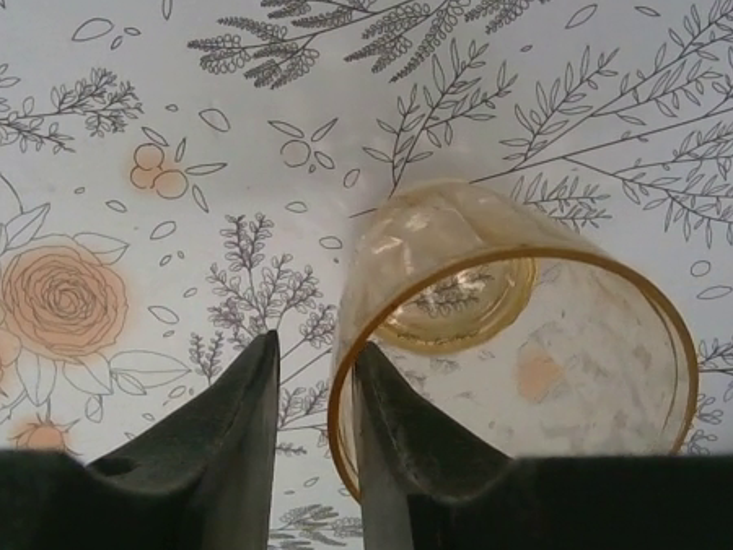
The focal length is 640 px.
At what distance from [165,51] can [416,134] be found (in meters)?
0.072

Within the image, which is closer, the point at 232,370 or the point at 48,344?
the point at 232,370

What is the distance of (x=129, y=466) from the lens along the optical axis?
0.237 ft

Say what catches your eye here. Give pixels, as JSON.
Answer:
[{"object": "amber glass", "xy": [515, 323]}]

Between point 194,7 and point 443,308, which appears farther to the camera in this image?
point 443,308

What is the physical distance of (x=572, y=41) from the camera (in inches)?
7.00

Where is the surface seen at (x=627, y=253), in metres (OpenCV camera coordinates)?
(0.082, -0.007, 0.206)

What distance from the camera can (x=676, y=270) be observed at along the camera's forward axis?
21.1 cm

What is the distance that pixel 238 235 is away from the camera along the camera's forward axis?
189 millimetres

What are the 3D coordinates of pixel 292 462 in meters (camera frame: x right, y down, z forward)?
(-0.026, 0.066, 0.224)

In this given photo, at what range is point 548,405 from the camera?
0.737 ft

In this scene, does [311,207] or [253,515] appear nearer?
[253,515]

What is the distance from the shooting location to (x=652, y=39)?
0.592 ft

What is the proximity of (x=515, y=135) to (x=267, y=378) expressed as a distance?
0.350ft

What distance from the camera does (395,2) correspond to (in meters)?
0.168

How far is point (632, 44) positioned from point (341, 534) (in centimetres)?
19.1

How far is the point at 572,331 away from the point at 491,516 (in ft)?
0.575

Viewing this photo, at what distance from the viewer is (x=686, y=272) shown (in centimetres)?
21.1
